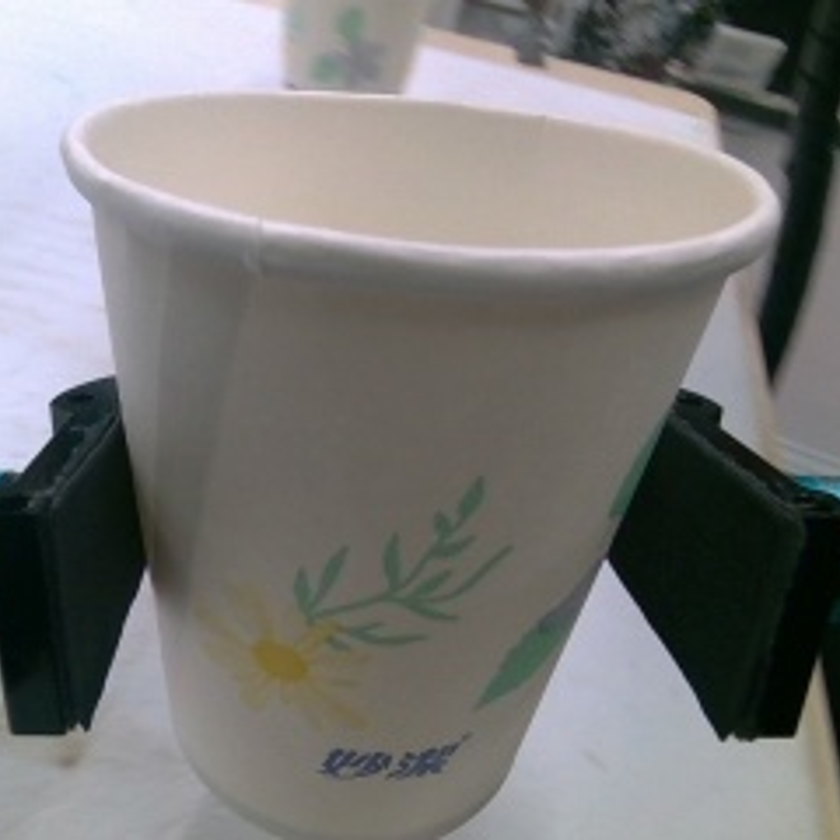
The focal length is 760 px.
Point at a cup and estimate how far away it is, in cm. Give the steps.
Pixel: (351, 40)
Edges: (285, 47), (414, 47)
Apparent span = 414 − 285 = 129 px
Actual span ≈ 5.6 cm
Distance = focal length × actual span ÷ apparent span = 760 × 5.6 ÷ 129 = 33.0 cm
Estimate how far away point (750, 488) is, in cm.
7.5
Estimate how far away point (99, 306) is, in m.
0.24
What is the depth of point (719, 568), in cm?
7.9
